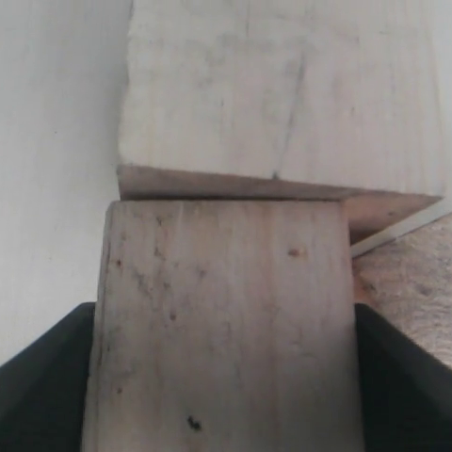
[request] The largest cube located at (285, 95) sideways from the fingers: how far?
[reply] It comes to 1.4cm right.
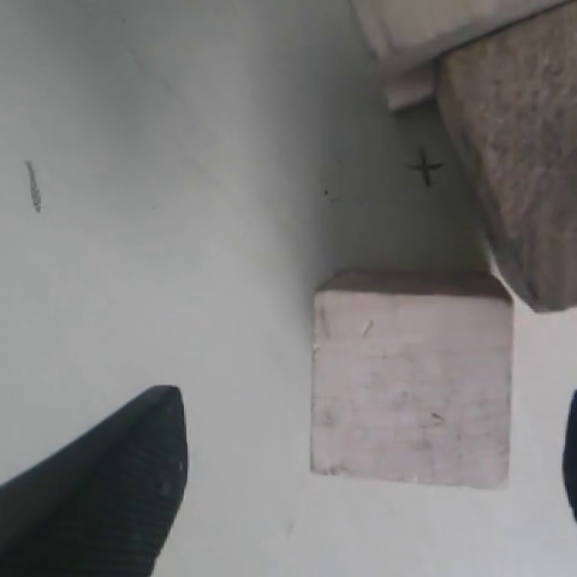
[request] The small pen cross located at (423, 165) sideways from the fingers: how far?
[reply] It comes to 1.2cm right.
